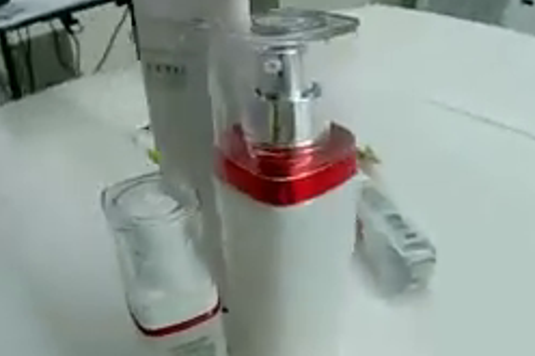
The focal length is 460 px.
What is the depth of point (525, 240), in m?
0.27
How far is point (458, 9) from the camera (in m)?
1.62
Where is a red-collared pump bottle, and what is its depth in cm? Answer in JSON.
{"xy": [285, 158], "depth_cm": 12.6}
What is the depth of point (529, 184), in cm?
32.6
